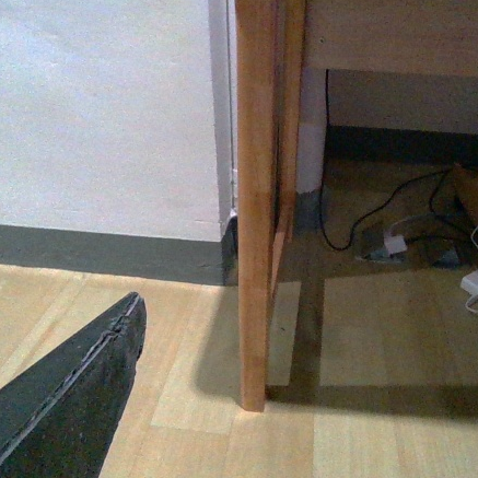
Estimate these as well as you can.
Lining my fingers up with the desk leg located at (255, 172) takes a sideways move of 3.3 cm left.
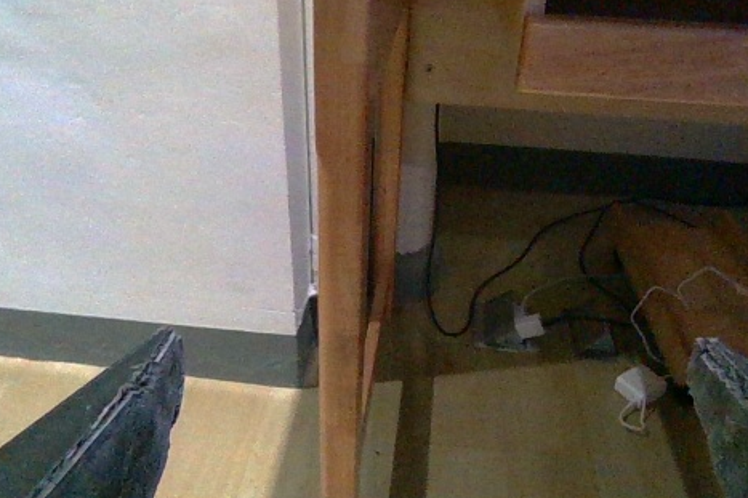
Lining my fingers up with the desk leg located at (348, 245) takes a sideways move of 3.2 cm left.
